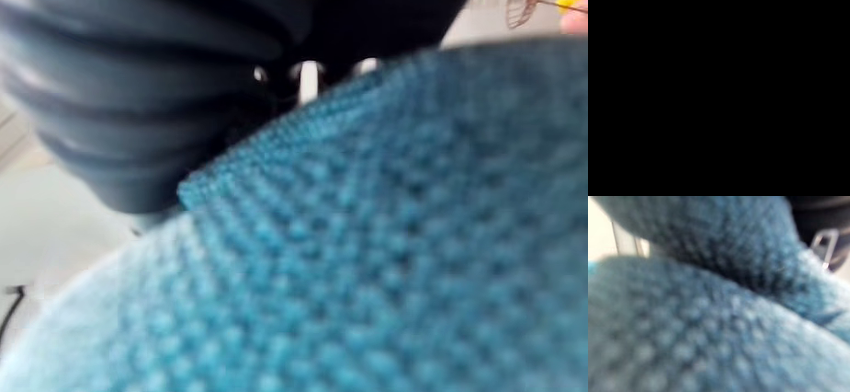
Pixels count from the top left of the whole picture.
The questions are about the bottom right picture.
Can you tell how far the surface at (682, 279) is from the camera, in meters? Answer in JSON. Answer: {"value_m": 0.06}
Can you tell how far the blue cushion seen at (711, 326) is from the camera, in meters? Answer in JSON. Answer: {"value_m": 0.05}
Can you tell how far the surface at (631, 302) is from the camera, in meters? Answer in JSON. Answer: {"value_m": 0.06}
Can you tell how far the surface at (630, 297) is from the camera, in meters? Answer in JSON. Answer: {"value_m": 0.06}
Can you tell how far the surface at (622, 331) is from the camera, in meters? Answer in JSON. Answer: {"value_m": 0.05}
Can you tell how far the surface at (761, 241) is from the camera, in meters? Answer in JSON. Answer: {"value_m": 0.06}
